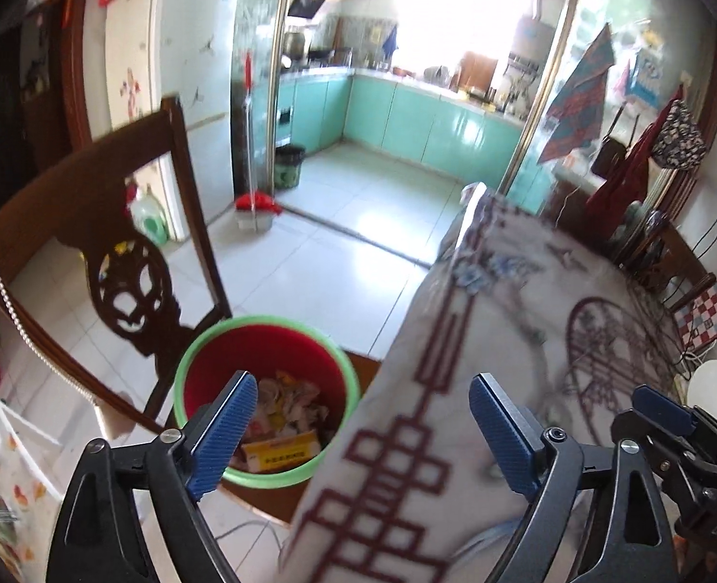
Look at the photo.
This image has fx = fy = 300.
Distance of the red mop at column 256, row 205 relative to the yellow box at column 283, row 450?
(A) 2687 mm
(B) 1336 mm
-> (B) 1336 mm
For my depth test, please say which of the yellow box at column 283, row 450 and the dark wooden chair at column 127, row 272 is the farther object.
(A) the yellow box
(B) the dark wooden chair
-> (A) the yellow box
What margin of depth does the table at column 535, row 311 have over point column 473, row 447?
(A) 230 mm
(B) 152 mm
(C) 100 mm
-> (B) 152 mm
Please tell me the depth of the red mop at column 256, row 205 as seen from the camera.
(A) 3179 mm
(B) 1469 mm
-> (B) 1469 mm
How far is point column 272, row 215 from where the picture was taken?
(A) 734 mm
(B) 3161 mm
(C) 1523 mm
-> (C) 1523 mm
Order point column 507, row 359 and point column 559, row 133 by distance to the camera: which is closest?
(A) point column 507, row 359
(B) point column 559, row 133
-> (A) point column 507, row 359
